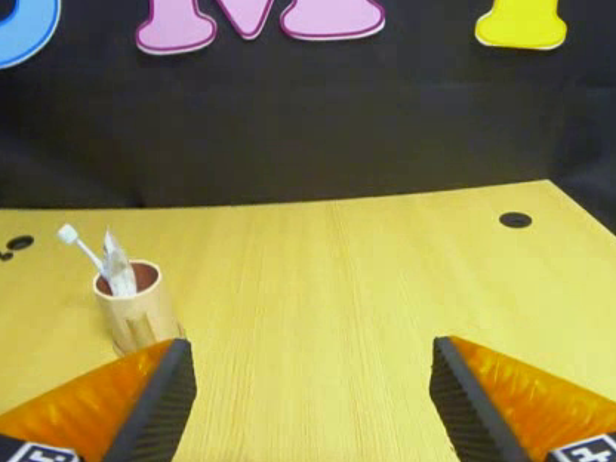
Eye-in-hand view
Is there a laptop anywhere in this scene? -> No, there is no laptop in view.
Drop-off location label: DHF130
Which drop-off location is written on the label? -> The drop-off location is DHF130.
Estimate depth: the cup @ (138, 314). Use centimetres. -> 47.5
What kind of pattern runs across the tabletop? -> Fine wood grain
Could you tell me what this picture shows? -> A robot gripper with orange-padded fingers faces a light wooden table holding a small container with a toothbrush-like item in it, with a dark backdrop and colorful letters behind.
